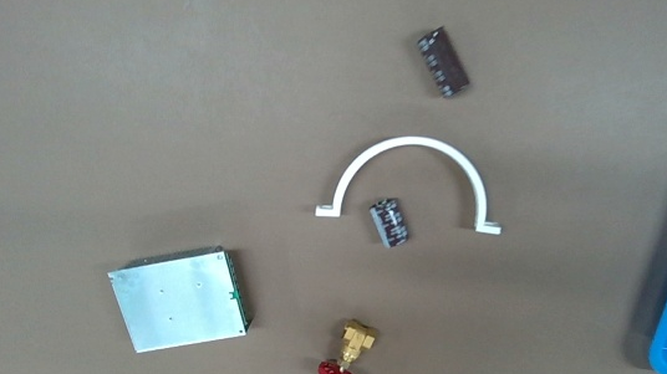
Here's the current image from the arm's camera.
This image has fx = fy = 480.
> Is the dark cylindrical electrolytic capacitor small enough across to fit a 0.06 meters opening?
yes
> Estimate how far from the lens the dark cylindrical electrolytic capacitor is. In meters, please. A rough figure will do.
0.47 meters
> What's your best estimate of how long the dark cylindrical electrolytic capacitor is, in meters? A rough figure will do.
0.06 meters
